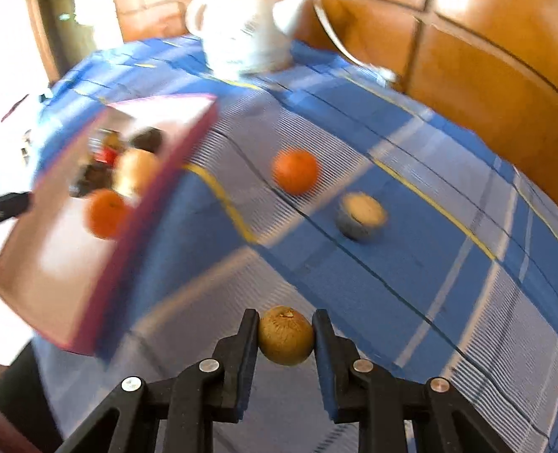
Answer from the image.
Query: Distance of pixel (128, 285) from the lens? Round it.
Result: 0.17 m.
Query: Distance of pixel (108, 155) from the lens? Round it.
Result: 0.23 m.
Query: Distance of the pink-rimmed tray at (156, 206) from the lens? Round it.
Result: 0.20 m.
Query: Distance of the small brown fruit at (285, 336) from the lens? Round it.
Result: 0.10 m.
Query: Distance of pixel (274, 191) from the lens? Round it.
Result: 0.23 m.
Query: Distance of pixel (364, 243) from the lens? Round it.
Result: 0.20 m.
